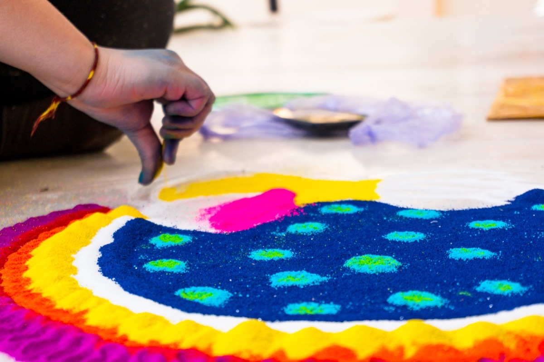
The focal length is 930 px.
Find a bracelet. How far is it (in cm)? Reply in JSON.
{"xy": [60, 100], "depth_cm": 78.8}
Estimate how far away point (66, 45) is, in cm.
75.0
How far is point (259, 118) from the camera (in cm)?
109.6
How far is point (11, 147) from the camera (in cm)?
95.4
